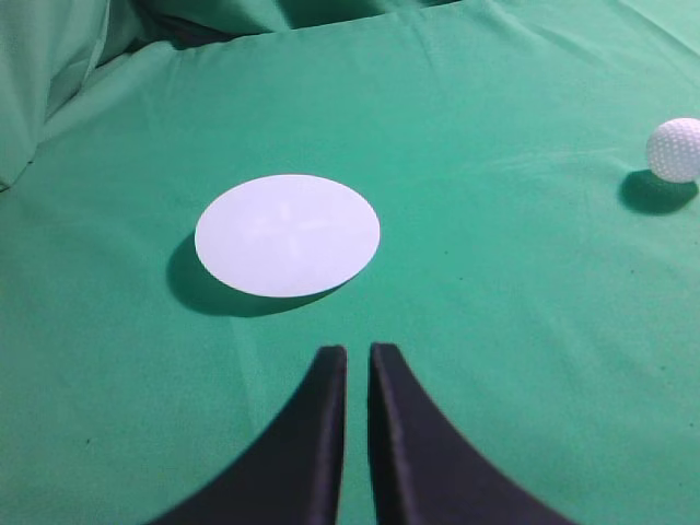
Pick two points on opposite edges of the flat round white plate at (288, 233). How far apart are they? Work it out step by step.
Physical span ≈ 11.8 cm
Edges: (195, 235), (380, 235)
Span in the image = 380 - 195 = 185 px
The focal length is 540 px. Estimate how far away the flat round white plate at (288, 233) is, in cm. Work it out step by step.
Depth = focal length * physical span / span in the image = 540 * 11.8 / 185 = 34.4 cm
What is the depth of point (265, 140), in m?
0.462
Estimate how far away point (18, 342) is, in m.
0.309
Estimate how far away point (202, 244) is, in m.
0.340
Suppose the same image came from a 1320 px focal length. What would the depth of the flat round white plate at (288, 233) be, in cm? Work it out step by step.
Depth = focal length * physical span / span in the image = 1320 * 11.8 / 185 = 84.2 cm
